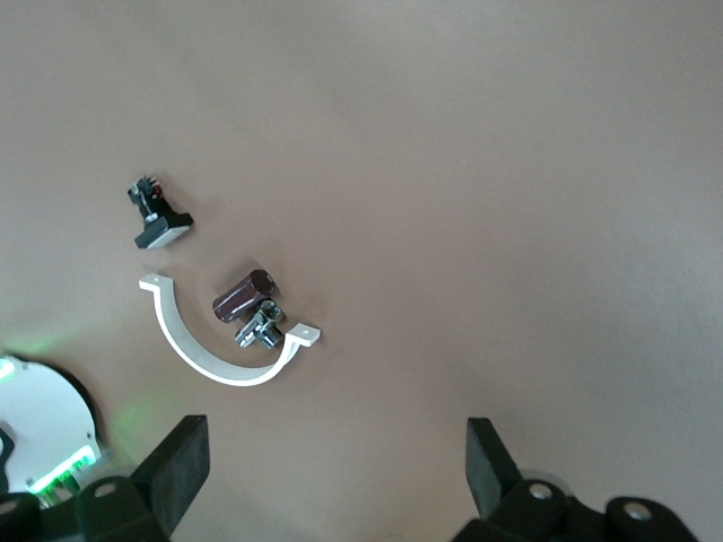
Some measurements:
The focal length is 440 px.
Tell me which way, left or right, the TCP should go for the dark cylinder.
Left.

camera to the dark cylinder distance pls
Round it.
About 41 cm.

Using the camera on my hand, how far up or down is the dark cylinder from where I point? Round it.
Up 2 cm.

